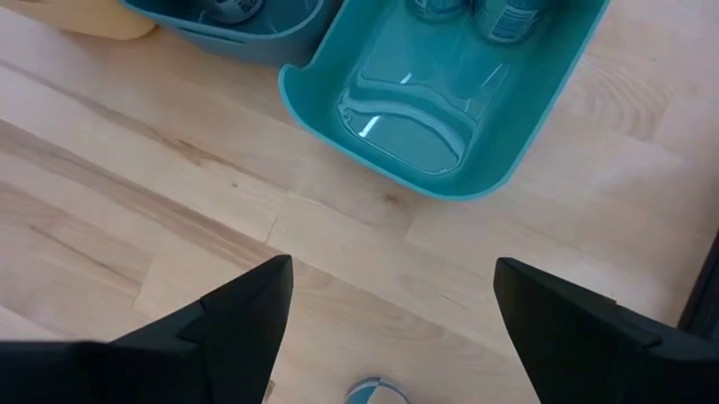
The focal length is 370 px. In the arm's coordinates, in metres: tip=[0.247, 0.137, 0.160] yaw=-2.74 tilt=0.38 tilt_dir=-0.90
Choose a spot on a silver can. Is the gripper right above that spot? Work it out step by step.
Silver can: pixel (506, 17)
Where the gripper would land: (398, 231)
Offset right in the picture ≈ 0.073 m
Offset up in the picture ≈ 0.146 m
Picture right, in the arm's axes = (cos(yaw), sin(yaw)) = (cos(-2.74), sin(-2.74)) = (-0.920, -0.391)
Picture up, in the arm's axes = (-sin(yaw), cos(yaw)) = (0.391, -0.920)
Move = offset right × picture right + offset up × picture up = 0.073 × (-0.920, -0.391) + 0.146 × (0.391, -0.920) = (-0.010, -0.163) m
Target = tip + move = (0.247, 0.137) + (-0.010, -0.163) = (0.237, -0.026) m
Length of the move = √((-0.010)² + (-0.163)²) = 0.163 m
Lined up (within 0.02 m)? 0.163 ≥ 0.02, so no
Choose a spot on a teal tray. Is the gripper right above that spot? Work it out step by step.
Teal tray: pixel (428, 100)
Where the gripper would land: (398, 231)
Offset right in the picture ≈ 0.023 m
Offset up in the picture ≈ 0.100 m
Picture right, in the arm's axes = (cos(yaw), sin(yaw)) = (cos(-2.74), sin(-2.74)) = (-0.920, -0.391)
Picture up, in the arm's axes = (-sin(yaw), cos(yaw)) = (0.391, -0.920)
Move = offset right × picture right + offset up × picture up = 0.023 × (-0.920, -0.391) + 0.100 × (0.391, -0.920) = (0.018, -0.101) m
Target = tip + move = (0.247, 0.137) + (0.018, -0.101) = (0.265, 0.036) m
Length of the move = √(0.018² + (-0.101)²) = 0.103 m
Lined up (within 0.02 m)? 0.103 ≥ 0.02, so no
